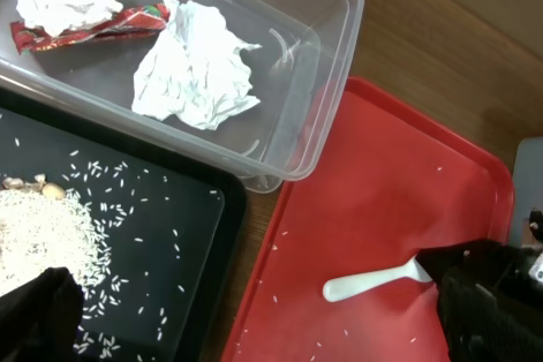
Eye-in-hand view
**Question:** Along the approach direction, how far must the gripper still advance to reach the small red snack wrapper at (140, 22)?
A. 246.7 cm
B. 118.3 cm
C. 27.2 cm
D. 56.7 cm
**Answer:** C.

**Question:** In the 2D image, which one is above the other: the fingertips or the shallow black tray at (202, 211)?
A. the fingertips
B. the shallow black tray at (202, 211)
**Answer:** B.

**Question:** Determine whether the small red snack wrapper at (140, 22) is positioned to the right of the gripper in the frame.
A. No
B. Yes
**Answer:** A.

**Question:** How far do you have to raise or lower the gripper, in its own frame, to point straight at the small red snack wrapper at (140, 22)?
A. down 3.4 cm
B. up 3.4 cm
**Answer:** B.

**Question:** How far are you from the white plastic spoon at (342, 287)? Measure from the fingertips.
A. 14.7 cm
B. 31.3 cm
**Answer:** B.

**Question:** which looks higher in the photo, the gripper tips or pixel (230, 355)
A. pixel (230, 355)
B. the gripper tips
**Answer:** B.

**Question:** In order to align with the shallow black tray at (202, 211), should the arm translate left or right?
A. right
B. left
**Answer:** B.

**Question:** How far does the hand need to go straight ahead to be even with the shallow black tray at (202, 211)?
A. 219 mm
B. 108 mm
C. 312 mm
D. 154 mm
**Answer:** A.

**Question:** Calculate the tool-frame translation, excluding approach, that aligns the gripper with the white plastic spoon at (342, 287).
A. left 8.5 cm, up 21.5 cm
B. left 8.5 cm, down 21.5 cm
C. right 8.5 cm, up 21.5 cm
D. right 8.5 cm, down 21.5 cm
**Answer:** D.

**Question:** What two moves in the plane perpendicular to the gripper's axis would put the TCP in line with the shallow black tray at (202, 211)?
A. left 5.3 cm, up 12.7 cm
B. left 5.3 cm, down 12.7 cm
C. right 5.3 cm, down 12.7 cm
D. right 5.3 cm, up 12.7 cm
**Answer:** B.

